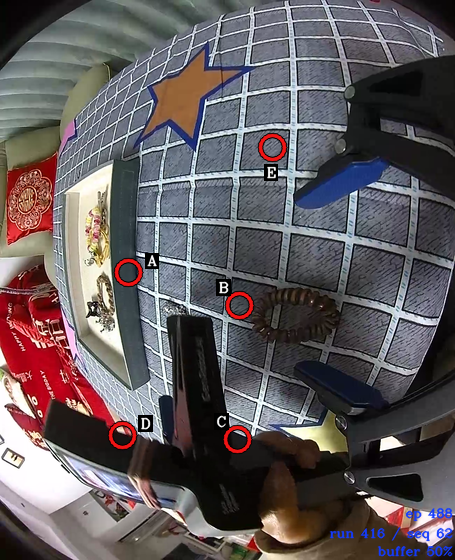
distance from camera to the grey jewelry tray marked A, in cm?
22.0 cm
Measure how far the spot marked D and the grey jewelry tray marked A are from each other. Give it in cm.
18.5 cm
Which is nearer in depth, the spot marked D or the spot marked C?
The spot marked D
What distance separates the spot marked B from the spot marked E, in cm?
12.6 cm
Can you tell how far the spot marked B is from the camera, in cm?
17.3 cm
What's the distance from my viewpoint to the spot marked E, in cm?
13.1 cm
